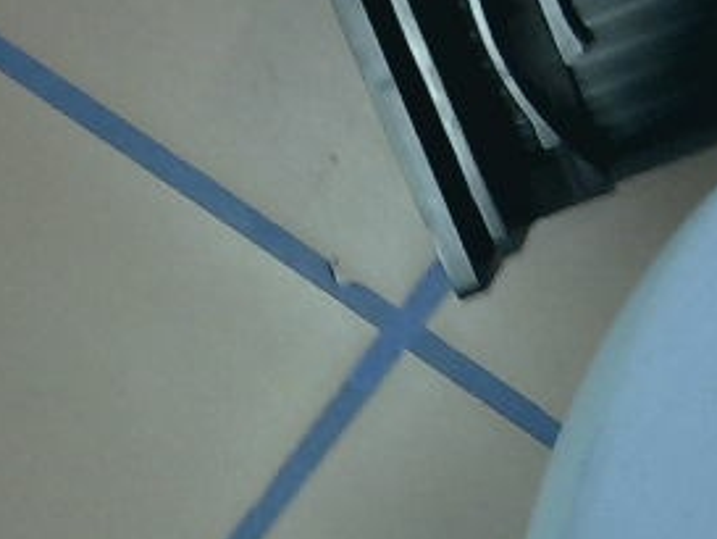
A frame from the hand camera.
**Please tell me the depth of the spot at (319, 14) as seen from the camera. (in mm)**
about 372 mm

**Please tell me the depth of the spot at (668, 337) as seen from the camera. (in mm)**
about 206 mm

**Please tell me the depth of the spot at (287, 19) as seen from the camera. (in mm)**
about 374 mm

**Please tell me the depth of the spot at (644, 303) as seen from the camera. (in mm)**
about 207 mm

**Please tell me the depth of the spot at (539, 253) as seen from the camera. (in mm)**
about 383 mm

**Please tell me the depth of the spot at (447, 216) as seen from the camera. (in mm)**
about 340 mm

**what depth is the spot at (32, 429) at
(in mm)**
about 434 mm

